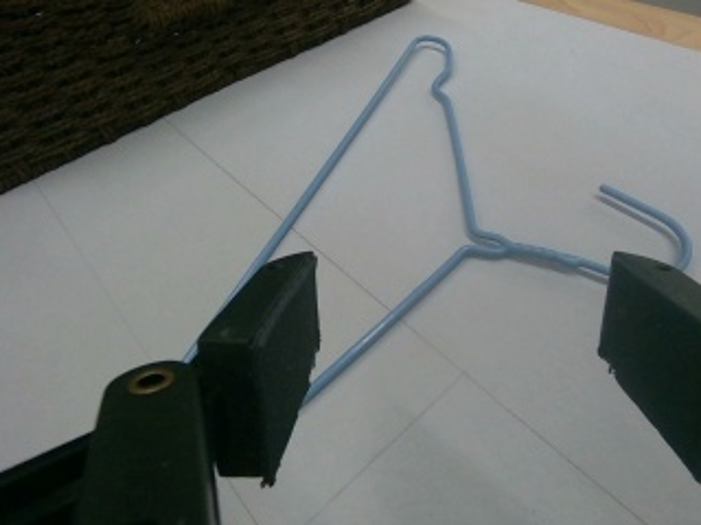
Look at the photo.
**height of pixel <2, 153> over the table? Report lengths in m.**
0.023

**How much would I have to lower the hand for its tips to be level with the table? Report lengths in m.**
0.088

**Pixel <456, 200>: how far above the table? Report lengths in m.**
0.000

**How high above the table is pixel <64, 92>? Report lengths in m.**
0.041

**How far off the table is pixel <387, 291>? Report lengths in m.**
0.000

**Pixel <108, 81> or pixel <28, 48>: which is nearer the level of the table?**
pixel <108, 81>

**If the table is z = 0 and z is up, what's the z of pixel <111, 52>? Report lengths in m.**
0.052

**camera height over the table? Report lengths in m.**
0.179

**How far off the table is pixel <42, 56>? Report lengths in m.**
0.064

